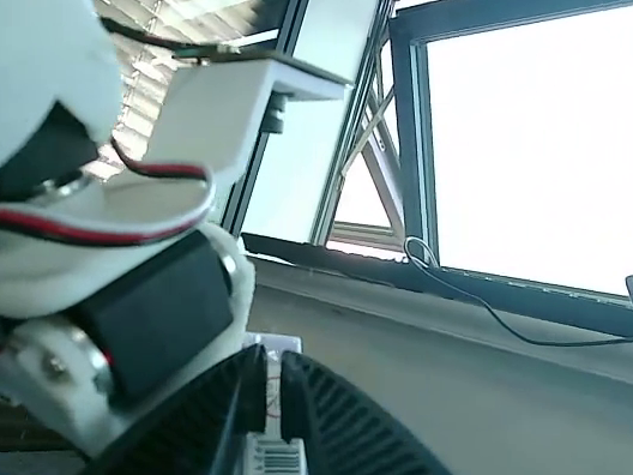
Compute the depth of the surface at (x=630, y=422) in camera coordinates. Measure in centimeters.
36.7 cm.

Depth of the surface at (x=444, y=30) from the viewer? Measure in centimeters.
86.8 cm.

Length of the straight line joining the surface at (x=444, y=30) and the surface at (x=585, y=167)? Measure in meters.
0.302 m.

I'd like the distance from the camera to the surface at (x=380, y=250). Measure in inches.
50.1 in.

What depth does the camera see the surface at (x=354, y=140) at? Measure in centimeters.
95.7 cm.

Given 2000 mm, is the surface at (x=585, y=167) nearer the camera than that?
Yep.

